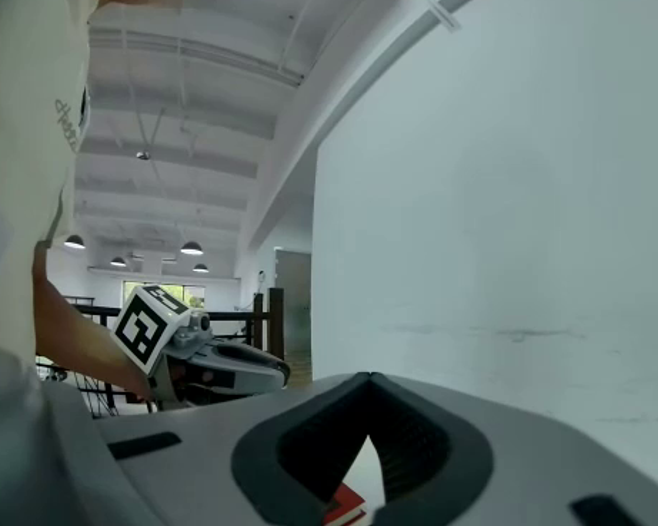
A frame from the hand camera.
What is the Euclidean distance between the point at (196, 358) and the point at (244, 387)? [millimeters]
59 millimetres

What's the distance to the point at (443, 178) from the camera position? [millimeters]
469 millimetres

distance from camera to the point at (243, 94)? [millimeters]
2329 millimetres

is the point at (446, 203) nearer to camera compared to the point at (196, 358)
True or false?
False

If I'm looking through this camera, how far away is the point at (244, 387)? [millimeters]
206 millimetres

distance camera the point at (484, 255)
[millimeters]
361 millimetres

